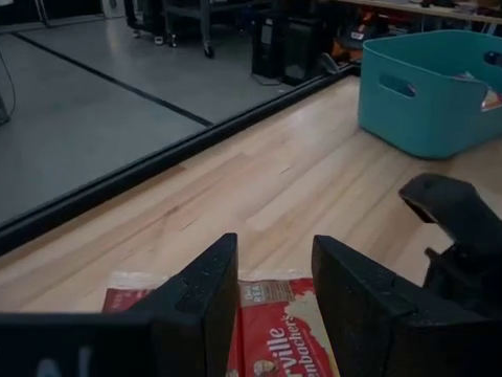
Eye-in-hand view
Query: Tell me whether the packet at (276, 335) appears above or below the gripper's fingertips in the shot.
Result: Below.
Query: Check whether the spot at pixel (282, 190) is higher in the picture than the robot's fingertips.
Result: Yes.
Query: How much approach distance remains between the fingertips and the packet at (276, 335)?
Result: 8.9 centimeters.
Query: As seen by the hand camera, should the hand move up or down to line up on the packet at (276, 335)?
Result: Down.
